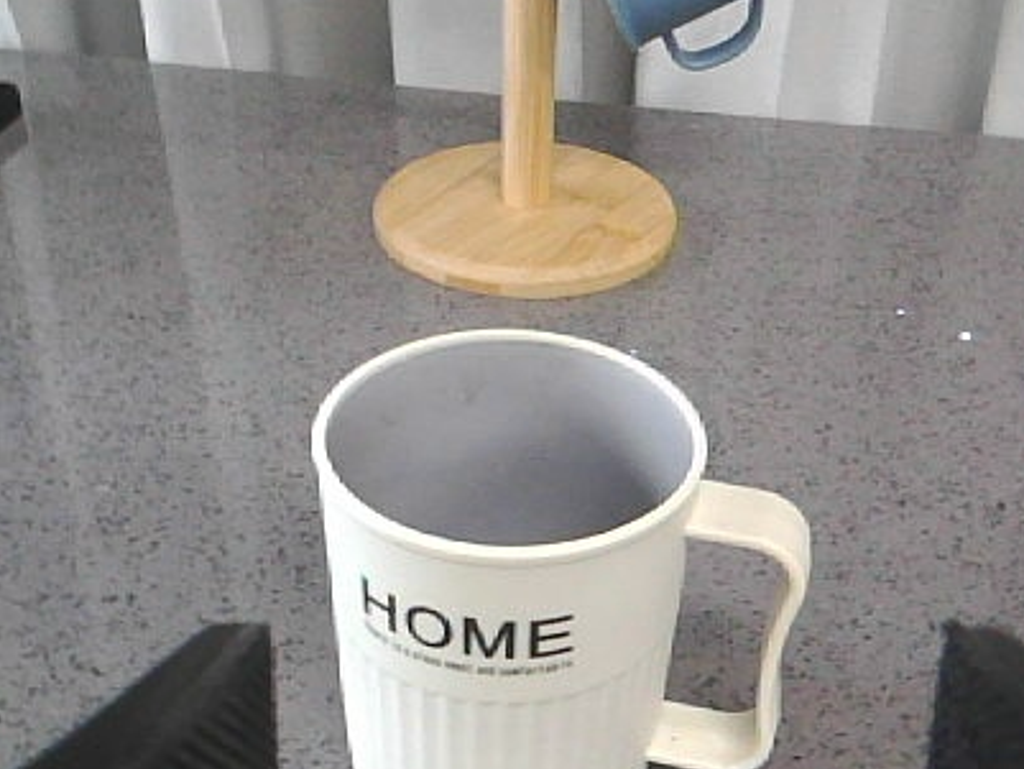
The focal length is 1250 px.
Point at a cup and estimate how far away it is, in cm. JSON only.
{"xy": [517, 494], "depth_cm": 32.2}
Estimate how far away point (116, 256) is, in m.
0.516
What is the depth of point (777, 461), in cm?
42.7
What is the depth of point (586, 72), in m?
0.677
